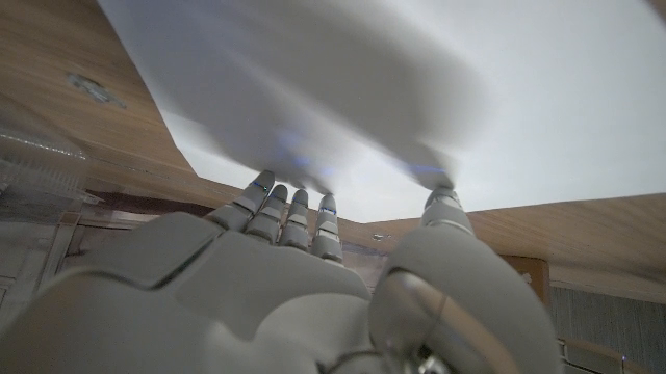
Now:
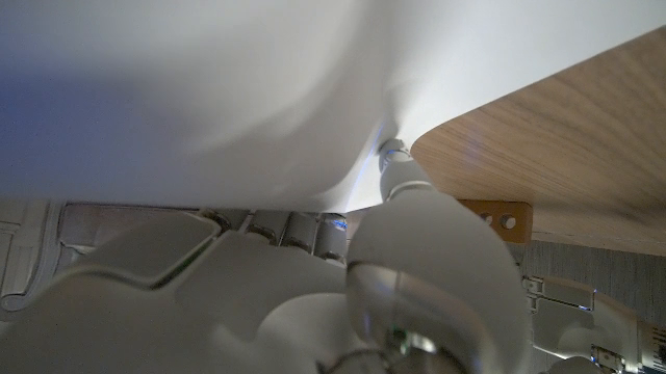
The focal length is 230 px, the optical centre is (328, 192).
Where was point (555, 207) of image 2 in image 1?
[572, 264]
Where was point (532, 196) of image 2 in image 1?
[548, 255]
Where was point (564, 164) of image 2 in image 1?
[581, 234]
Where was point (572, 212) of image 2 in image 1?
[592, 269]
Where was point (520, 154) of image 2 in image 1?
[532, 224]
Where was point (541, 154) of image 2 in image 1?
[555, 225]
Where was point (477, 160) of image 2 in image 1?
[486, 225]
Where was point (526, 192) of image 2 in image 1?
[540, 251]
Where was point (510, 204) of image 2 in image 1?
[525, 259]
